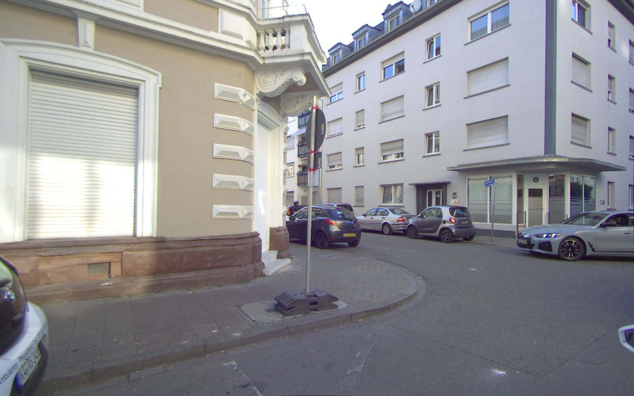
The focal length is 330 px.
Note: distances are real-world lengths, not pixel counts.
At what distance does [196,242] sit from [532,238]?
31.7 ft

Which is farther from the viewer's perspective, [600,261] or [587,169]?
[587,169]

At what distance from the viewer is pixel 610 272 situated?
7.28m

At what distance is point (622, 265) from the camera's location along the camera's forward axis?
8.12 meters

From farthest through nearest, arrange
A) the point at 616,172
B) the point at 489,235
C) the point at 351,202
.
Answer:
the point at 351,202 → the point at 616,172 → the point at 489,235

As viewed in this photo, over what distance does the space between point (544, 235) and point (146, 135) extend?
10.7m

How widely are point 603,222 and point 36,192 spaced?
43.7 feet

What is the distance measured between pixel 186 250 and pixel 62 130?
256 centimetres

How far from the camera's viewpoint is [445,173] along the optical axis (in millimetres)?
18223

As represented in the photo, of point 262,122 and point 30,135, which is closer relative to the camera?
point 30,135

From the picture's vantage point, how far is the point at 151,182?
543 centimetres

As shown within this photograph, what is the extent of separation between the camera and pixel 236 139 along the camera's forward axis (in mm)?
6206

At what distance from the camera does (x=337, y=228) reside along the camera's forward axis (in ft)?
36.4

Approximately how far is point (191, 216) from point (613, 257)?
452 inches

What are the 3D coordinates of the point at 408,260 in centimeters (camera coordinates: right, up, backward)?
(246, -160, -899)

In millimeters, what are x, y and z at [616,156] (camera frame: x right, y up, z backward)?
(16791, 2399, -18395)

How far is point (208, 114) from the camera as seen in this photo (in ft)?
19.4

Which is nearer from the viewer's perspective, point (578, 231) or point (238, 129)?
point (238, 129)

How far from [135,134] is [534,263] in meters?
9.40

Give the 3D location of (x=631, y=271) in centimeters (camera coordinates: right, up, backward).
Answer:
(708, -154, -737)

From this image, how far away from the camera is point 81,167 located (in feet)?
16.8

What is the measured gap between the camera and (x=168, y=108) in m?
5.56

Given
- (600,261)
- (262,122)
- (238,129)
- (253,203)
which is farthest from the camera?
(600,261)
